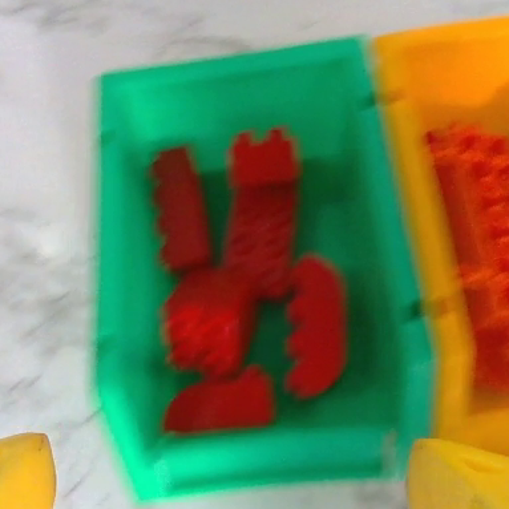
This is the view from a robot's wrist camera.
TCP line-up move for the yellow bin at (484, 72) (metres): 0.11 to the right, 0.05 up
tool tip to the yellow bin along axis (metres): 0.18
